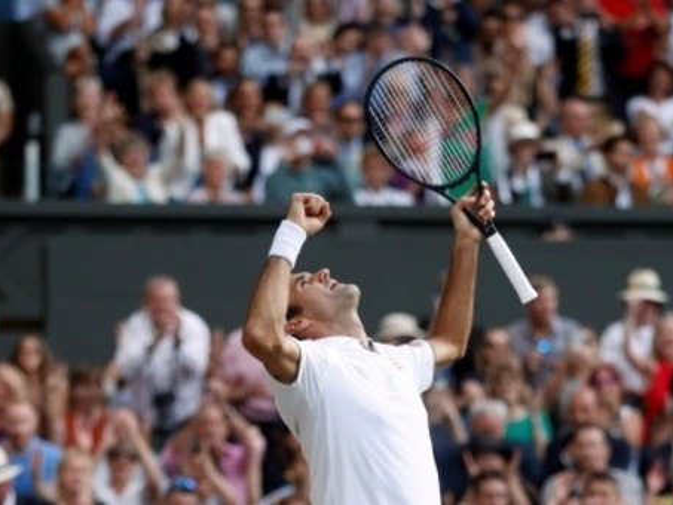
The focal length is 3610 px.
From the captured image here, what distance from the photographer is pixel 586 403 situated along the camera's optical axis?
693 inches

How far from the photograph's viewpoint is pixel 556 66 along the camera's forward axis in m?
21.6

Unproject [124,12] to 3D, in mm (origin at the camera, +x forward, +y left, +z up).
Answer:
(21072, 1239, 1399)

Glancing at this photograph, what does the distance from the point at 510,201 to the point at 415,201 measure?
1.75 feet

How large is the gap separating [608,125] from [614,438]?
3784 millimetres

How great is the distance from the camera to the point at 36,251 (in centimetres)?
1957

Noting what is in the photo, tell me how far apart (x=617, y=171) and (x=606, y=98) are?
3.99ft

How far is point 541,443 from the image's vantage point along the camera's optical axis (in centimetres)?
1771

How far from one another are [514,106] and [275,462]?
385 cm

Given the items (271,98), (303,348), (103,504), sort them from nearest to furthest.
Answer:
(303,348) < (103,504) < (271,98)

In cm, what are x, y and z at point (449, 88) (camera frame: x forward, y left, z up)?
(1266, -40, 58)

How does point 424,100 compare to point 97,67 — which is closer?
point 424,100

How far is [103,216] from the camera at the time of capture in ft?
63.9

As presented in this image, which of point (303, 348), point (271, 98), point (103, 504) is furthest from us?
point (271, 98)

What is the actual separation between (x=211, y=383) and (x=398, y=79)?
205 inches

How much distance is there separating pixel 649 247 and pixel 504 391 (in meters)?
2.54

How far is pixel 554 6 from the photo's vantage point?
22.0m

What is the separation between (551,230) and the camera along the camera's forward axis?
20132 mm

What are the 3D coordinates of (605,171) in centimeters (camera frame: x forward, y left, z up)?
(2049, -153, 46)

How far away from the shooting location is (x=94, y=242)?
19463 millimetres

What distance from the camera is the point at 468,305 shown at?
1226 centimetres

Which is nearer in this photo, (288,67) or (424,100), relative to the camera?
(424,100)

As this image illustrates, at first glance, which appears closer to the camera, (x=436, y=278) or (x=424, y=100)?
(x=424, y=100)
